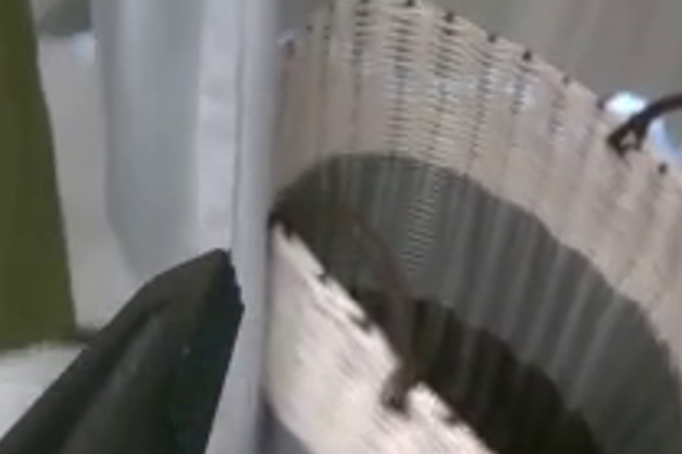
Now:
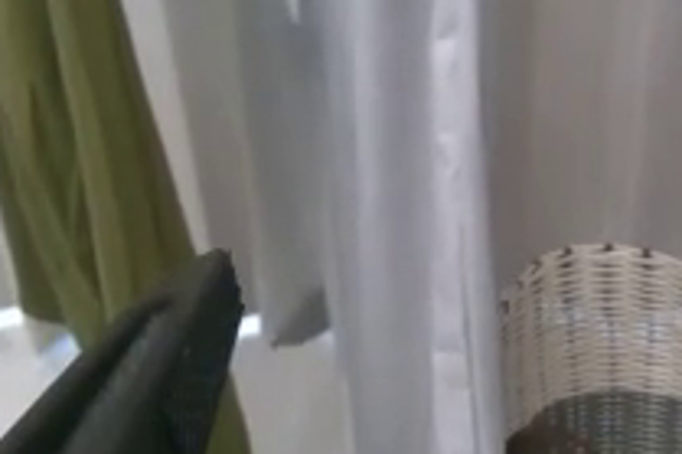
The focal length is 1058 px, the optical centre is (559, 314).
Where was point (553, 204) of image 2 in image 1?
out of view
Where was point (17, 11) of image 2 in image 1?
out of view
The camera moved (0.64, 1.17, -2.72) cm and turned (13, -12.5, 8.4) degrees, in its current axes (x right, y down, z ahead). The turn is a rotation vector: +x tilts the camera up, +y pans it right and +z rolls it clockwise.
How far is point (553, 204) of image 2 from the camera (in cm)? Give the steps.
Match in image 1: out of view, so can't triangulate
Depth by eye ≈ 144.6 cm
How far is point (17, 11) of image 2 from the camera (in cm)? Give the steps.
Match in image 1: out of view, so can't triangulate
Depth by eye ≈ 49.1 cm
